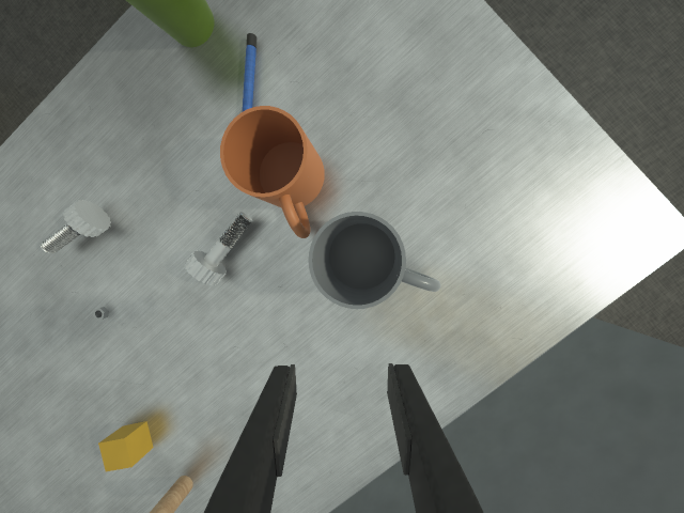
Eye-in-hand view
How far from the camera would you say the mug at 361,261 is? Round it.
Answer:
32 cm.
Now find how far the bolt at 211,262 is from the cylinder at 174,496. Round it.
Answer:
25 cm.
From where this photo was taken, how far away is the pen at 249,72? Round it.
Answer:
32 cm.
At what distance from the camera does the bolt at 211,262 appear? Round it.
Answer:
31 cm.
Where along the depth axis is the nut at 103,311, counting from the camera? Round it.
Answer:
35 cm.
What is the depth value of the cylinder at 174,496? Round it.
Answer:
32 cm.
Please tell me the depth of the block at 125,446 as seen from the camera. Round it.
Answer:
32 cm.
